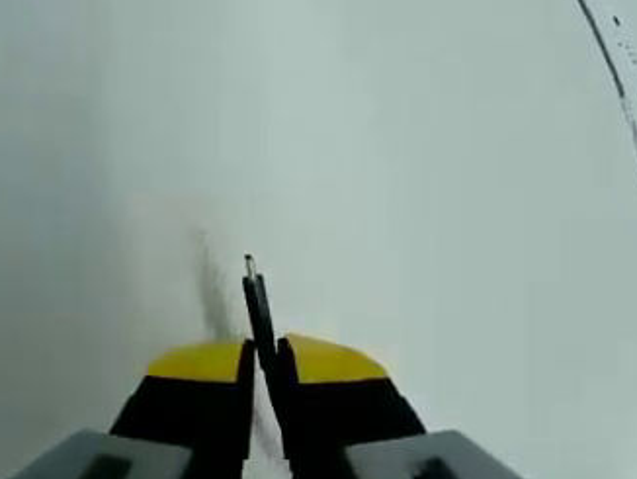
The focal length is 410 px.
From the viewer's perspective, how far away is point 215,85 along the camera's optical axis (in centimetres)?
16.5

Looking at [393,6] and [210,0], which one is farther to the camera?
[393,6]

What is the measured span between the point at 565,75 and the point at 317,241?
8.01 inches

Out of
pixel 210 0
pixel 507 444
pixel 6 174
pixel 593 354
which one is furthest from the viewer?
pixel 593 354

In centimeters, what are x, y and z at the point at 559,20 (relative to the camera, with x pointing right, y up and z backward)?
(18.3, 14.5, -23.2)

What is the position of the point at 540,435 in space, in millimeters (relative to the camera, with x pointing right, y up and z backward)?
(129, -118, -194)

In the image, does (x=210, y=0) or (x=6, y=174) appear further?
(x=210, y=0)

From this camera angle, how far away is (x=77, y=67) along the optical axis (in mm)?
149

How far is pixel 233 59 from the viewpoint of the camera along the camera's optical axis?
16.8cm

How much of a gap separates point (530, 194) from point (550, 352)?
8.8 centimetres

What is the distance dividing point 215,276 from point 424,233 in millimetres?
93

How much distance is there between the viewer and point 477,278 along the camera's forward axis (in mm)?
189

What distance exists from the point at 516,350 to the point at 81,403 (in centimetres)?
20.2

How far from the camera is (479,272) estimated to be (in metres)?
0.190

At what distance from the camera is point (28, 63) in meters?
0.142

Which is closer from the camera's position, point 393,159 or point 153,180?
point 153,180

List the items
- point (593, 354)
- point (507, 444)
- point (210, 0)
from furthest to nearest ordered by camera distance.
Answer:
1. point (593, 354)
2. point (507, 444)
3. point (210, 0)

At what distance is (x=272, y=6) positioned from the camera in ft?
0.575

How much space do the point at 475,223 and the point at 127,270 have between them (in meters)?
0.157

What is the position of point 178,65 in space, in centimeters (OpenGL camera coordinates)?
(-6.1, 7.5, -16.1)

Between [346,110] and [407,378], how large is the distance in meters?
0.123

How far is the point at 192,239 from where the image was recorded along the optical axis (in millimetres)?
158

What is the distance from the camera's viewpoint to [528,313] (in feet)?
0.643
